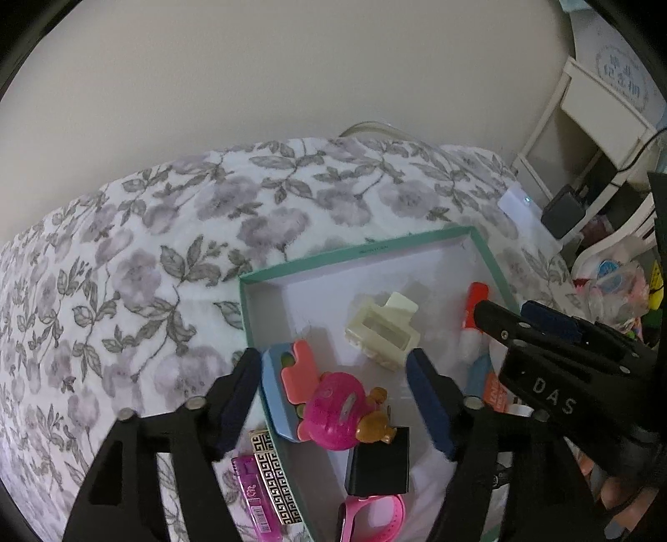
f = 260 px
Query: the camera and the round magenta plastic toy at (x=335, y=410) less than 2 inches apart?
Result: no
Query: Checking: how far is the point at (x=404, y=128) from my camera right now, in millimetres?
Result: About 349 millimetres.
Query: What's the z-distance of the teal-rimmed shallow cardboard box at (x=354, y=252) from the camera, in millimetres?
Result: That's 210 millimetres.
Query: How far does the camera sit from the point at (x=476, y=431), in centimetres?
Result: Roughly 5.7 centimetres from the viewpoint.
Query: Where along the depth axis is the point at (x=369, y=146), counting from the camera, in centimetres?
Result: The camera is 31.5 centimetres from the point at (x=369, y=146).
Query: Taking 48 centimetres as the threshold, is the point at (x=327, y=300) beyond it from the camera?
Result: no
